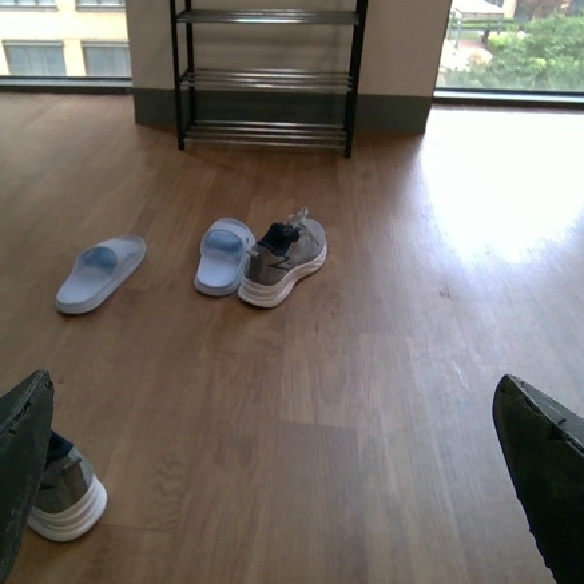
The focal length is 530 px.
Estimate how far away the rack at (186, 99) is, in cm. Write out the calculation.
True size ~ 56.0 cm
Opposite edges: (173, 50), (361, 50)
Size in the image = 361 - 173 = 188 px
Depth = focal length * true size / size in the image = 530 * 56.0 / 188 = 157.9 cm
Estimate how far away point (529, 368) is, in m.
0.81
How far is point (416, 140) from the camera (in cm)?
167.0
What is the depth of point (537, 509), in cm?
8.6
